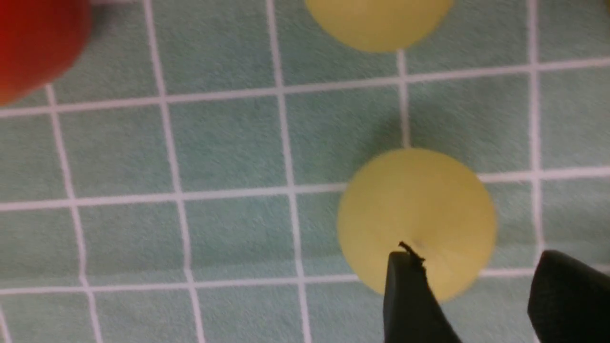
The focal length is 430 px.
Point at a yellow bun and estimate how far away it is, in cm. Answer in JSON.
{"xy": [416, 200], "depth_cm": 13.7}
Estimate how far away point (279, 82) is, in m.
0.170
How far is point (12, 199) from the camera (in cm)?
18.5
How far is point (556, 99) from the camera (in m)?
0.164
